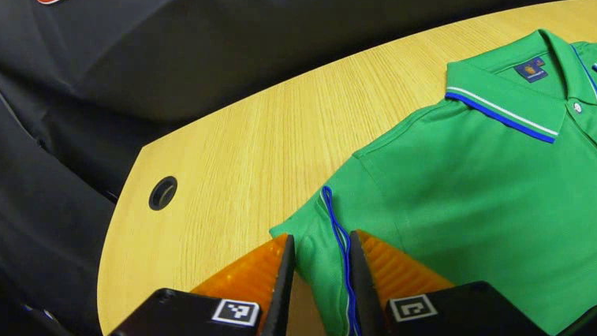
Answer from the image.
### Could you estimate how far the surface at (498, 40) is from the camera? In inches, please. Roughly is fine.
7 in.

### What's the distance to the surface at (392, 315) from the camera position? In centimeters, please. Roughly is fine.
7 cm.

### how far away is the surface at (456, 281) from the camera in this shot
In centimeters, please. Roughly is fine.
10 cm.

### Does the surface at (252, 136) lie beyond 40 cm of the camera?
No.

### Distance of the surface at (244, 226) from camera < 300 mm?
Yes.

